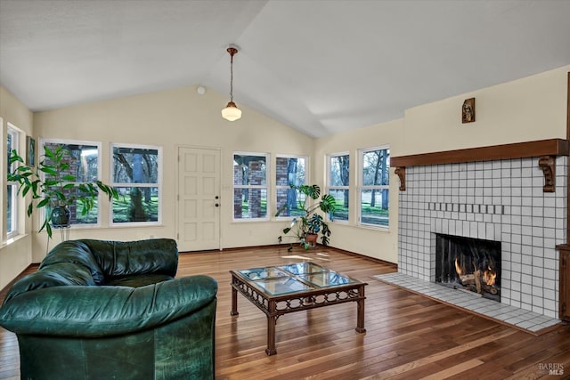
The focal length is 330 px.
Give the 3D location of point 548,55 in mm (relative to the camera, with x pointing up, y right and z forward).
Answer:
(1224, 2396, 2998)

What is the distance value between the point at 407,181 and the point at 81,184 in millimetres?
4775

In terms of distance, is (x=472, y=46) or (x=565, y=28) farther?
(x=472, y=46)

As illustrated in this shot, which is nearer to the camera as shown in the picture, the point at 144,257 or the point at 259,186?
the point at 144,257

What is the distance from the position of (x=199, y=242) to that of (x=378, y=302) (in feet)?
12.2

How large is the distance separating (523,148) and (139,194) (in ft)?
18.1

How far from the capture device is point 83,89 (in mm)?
4480

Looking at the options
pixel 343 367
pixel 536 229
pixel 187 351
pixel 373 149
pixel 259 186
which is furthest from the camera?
pixel 259 186

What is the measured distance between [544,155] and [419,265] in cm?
201

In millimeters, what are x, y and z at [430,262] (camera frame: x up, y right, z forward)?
(-955, 1904, 4305)

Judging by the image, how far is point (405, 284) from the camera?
415 centimetres

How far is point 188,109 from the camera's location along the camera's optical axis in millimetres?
6023

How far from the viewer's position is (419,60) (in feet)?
12.0

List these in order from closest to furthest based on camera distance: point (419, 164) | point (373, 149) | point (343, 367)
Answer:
1. point (343, 367)
2. point (419, 164)
3. point (373, 149)

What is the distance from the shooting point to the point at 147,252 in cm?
294

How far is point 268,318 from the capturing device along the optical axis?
2.41 m

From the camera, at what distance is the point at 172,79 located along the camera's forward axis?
17.2 ft

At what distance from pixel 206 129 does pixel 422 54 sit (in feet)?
13.1

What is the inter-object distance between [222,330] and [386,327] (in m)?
1.42

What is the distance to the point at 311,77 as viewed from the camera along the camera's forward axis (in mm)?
4699

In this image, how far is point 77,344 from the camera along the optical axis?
1.43 m

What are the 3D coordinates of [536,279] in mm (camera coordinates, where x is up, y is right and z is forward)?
(-868, 2428, 3178)

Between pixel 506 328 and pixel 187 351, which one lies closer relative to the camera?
pixel 187 351
